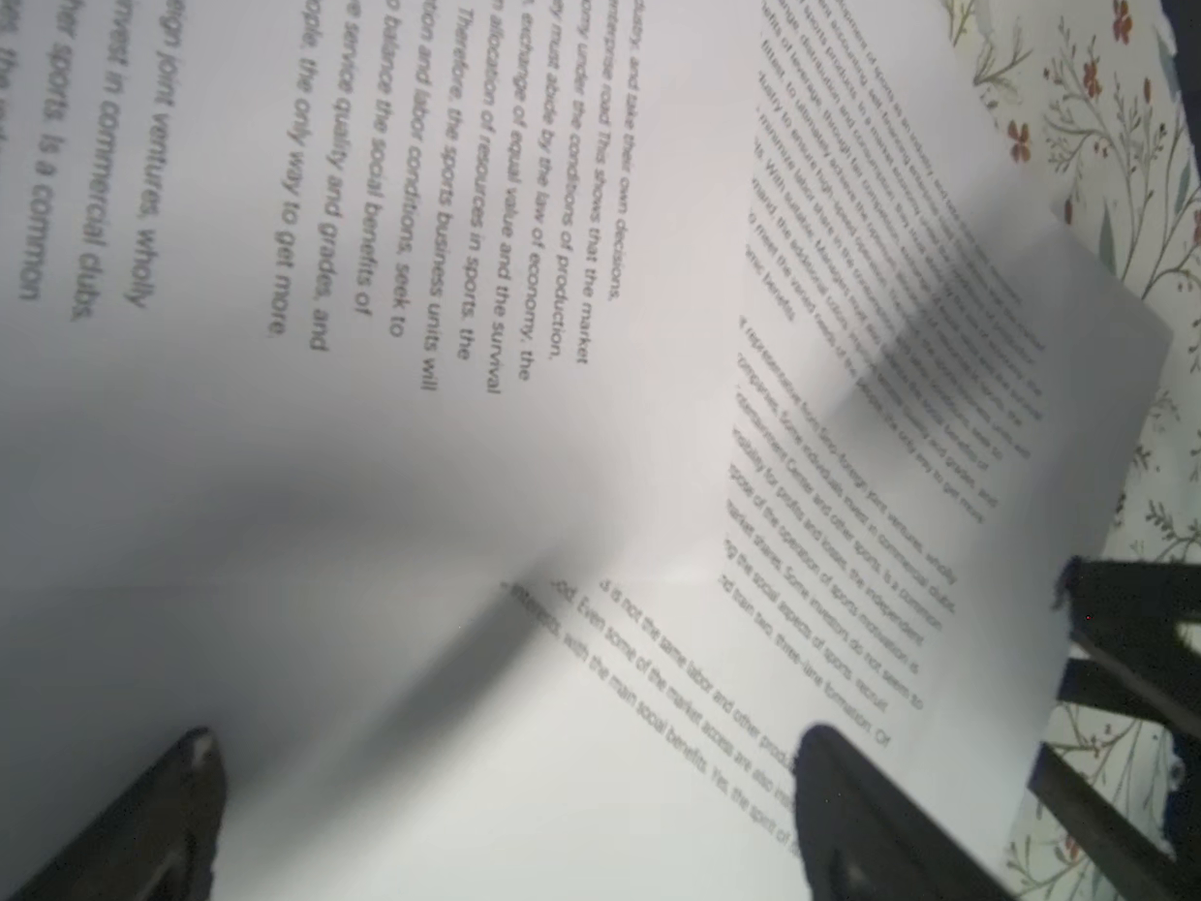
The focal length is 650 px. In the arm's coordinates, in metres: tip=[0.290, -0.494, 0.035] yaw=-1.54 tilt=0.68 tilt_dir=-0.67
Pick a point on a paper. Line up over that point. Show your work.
Paper: pixel (508, 765)
Going straight down, the gripper lands at: (438, 706)
Error right in the image ≈ 0.015 m
Error up in the image ≈ -0.013 m
Image right, in the arm's axes = (cos(yaw), sin(yaw)) = (cos(-1.54), sin(-1.54)) = (0.031, -1.000)
Image up, in the arm's axes = (-sin(yaw), cos(yaw)) = (1.000, 0.031)
Move = error right × image right + error up × image up = 0.015 × (0.031, -1.000) + (-0.013) × (1.000, 0.031) = (-0.013, -0.015) m
New position = tip + move = (0.290, -0.494) + (-0.013, -0.015) = (0.277, -0.509) m
Length of the move = √((-0.013)² + (-0.015)²) = 0.01985 m
Lined up already (within 0.02 m)? 0.01985 < 0.02, so yes
